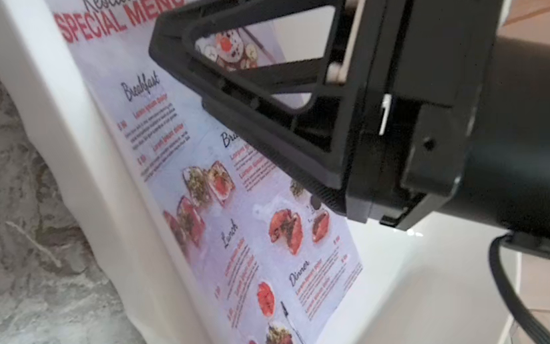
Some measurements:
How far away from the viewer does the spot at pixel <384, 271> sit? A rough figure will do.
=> 30 centimetres
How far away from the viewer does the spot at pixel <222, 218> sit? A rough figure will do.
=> 21 centimetres
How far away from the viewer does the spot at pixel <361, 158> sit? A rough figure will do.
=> 14 centimetres
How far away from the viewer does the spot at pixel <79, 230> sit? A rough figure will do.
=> 17 centimetres
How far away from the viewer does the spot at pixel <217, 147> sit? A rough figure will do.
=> 21 centimetres
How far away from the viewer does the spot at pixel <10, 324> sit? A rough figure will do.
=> 15 centimetres
